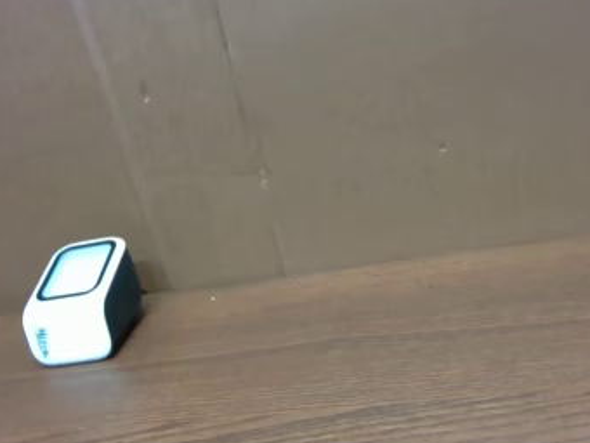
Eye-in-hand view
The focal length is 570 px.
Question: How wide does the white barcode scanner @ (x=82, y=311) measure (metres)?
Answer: 0.119 m

